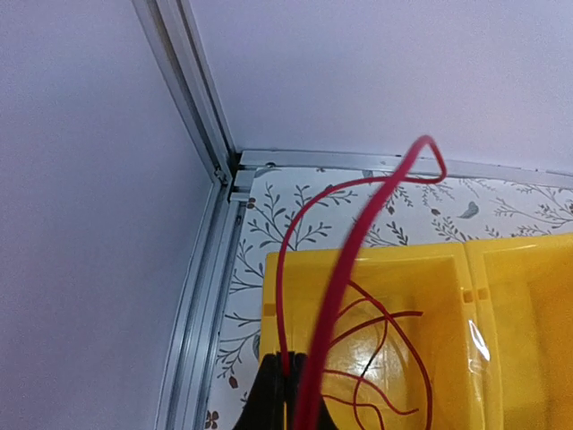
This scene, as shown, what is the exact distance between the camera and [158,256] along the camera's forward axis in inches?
9.71

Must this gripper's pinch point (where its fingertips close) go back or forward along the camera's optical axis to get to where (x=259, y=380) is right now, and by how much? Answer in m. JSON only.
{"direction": "back", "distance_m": 0.019}

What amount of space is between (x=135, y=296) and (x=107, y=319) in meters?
0.04

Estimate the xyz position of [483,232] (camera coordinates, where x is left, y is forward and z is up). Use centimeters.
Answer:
(-18.6, 24.3, -2.0)

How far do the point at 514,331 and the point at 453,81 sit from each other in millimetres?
221

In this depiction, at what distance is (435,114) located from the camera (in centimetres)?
26.1

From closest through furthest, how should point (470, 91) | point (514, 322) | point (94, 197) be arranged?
point (94, 197) → point (514, 322) → point (470, 91)

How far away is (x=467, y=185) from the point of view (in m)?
0.27

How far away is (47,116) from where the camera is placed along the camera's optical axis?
12.3 cm

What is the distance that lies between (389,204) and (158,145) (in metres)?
0.21

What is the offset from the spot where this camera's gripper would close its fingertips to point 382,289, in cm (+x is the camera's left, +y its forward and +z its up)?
(-6.7, 10.3, -0.2)

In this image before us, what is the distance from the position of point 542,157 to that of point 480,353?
0.938ft

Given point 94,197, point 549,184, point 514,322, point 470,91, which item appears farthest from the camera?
point 549,184

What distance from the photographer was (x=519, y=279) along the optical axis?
0.20 metres

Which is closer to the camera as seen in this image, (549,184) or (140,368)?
(140,368)

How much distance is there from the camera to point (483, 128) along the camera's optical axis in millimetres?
261

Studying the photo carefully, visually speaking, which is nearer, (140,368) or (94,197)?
(94,197)

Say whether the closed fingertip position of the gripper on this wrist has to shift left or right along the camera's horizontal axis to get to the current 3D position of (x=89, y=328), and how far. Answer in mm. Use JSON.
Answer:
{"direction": "left", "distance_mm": 126}

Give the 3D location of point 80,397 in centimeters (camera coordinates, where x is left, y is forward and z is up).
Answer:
(13.2, 14.2, -12.1)

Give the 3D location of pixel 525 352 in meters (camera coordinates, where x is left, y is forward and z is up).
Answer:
(-0.200, 0.179, -0.117)

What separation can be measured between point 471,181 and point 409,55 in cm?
14.5

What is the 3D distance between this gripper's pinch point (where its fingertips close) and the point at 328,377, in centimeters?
12.8

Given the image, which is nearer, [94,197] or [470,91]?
[94,197]

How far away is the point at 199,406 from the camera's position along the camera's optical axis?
0.21 meters

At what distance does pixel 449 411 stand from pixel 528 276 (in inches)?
5.37

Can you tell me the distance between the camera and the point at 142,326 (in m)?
0.22

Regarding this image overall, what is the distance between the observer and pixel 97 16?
141 millimetres
